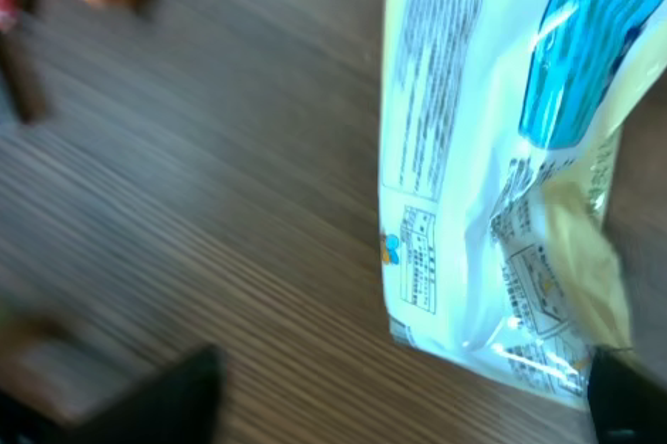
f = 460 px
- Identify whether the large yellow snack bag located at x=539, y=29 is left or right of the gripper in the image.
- Right
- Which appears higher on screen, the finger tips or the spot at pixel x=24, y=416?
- The finger tips
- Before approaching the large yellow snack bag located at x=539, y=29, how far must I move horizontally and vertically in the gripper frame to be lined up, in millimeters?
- Right by 42 millimetres, up by 59 millimetres
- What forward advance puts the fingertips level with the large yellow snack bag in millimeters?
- ~81 millimetres
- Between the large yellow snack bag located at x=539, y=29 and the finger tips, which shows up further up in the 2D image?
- The large yellow snack bag located at x=539, y=29
